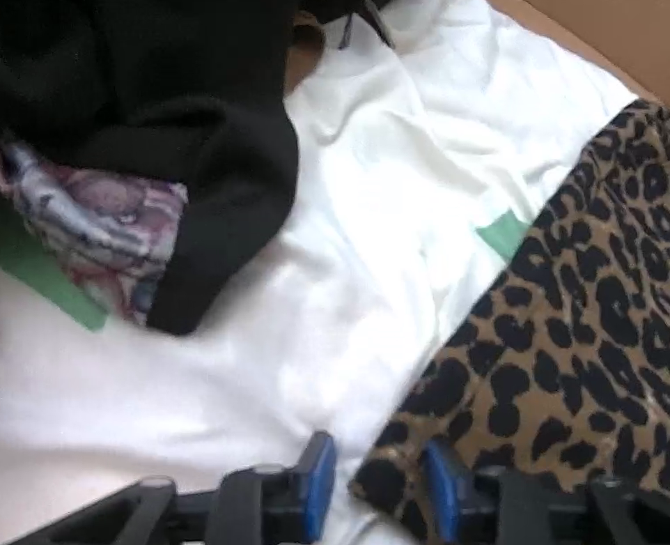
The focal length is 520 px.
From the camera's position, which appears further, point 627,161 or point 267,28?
point 627,161

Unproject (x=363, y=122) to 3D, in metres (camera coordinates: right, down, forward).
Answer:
(0.011, -0.066, 0.219)

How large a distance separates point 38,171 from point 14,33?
43 mm

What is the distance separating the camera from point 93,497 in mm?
114

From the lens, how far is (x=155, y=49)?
145 millimetres

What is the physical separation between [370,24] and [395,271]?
0.144 metres

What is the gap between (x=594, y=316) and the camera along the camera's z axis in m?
0.202

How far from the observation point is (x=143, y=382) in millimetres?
130

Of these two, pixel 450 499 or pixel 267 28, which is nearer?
pixel 450 499

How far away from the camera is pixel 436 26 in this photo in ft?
0.930

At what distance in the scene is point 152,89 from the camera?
15.1cm

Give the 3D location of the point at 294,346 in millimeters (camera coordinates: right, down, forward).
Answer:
(-13, 22, 156)

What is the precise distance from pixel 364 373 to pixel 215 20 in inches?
5.05

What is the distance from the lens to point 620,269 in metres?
0.214

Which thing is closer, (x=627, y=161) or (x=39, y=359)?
(x=39, y=359)

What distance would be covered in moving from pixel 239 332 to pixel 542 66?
0.296 metres

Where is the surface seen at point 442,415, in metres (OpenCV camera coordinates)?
(0.034, 0.045, 0.155)

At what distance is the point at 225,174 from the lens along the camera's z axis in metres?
0.152

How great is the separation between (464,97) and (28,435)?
9.74 inches

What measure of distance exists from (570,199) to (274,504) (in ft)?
0.639

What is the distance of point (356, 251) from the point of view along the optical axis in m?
0.182

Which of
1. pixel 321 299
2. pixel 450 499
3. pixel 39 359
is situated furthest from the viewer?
pixel 321 299

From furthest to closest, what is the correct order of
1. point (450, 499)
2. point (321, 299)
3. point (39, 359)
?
1. point (321, 299)
2. point (39, 359)
3. point (450, 499)
